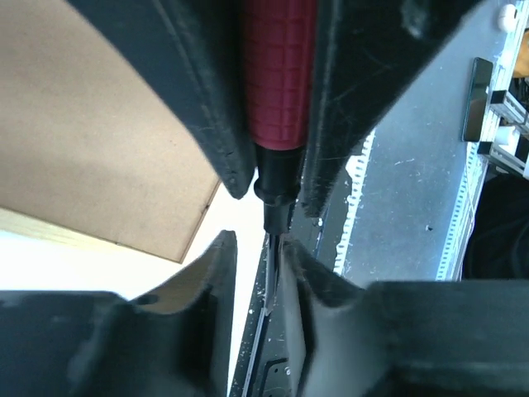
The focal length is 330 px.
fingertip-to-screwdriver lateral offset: 0.2in to the right.
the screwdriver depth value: 2.5in.
